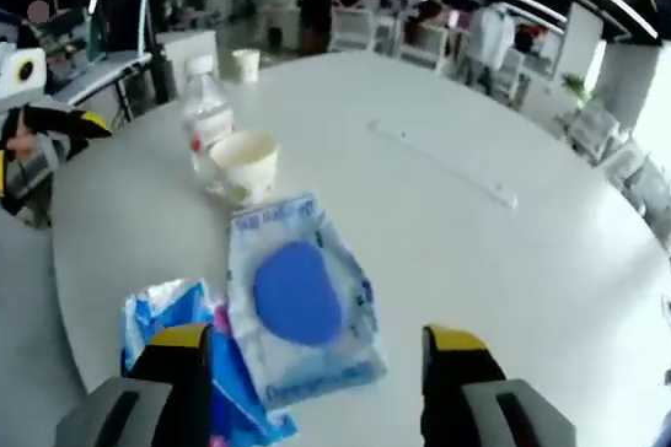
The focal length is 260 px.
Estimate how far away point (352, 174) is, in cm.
36.5
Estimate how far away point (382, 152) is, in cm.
40.7
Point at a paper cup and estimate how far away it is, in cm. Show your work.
Position in the image: (243, 156)
Edges: (219, 178), (277, 156)
Span in the image = √((277 - 219)² + (178 - 156)²) = 62 px
True span ≈ 6.3 cm
Depth = focal length · true span / span in the image = 260 · 6.3 / 62 = 26.4 cm
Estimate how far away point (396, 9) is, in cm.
244.6
